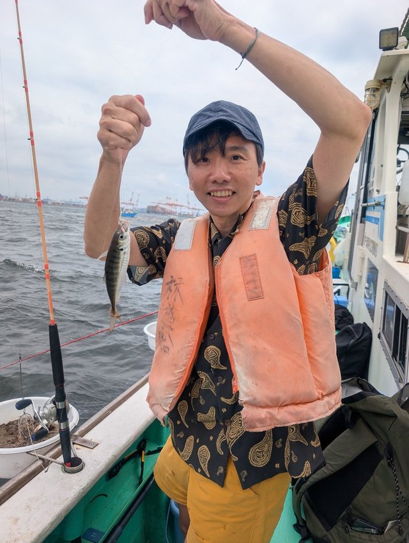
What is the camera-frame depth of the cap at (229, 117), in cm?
86.0
